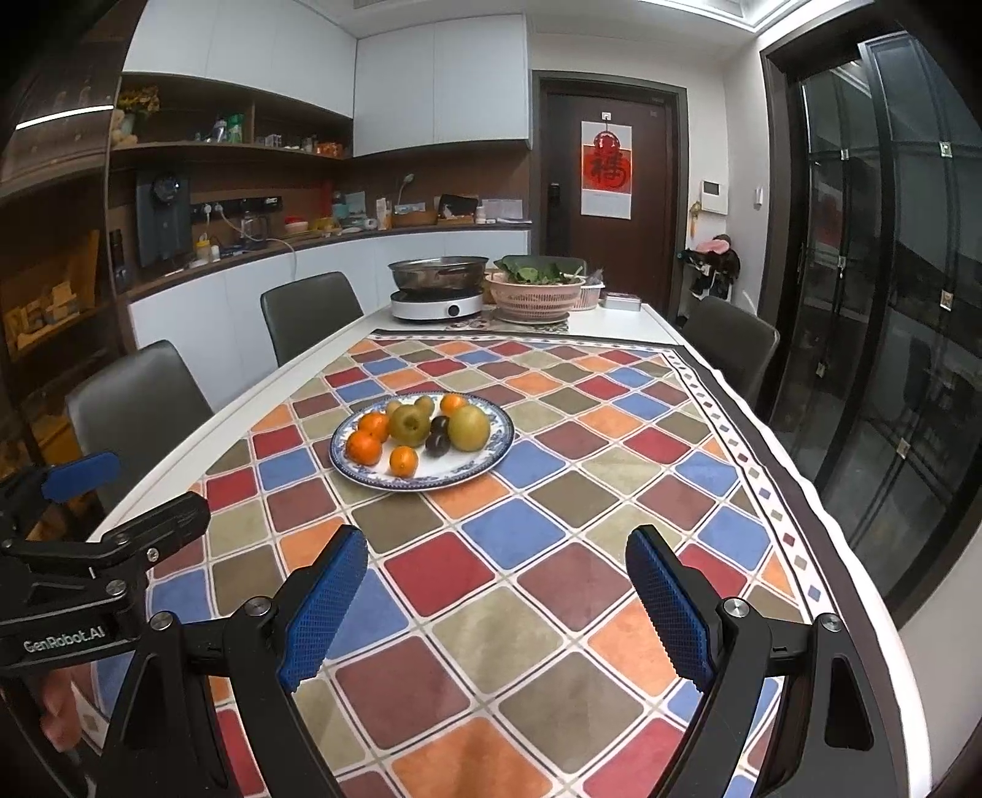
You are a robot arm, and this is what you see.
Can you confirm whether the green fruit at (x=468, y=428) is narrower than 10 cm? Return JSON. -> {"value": true}
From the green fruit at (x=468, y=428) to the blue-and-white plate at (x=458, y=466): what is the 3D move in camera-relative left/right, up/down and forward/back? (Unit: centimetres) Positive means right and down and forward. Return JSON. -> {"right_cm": -0.9, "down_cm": 4.0, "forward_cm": -1.4}
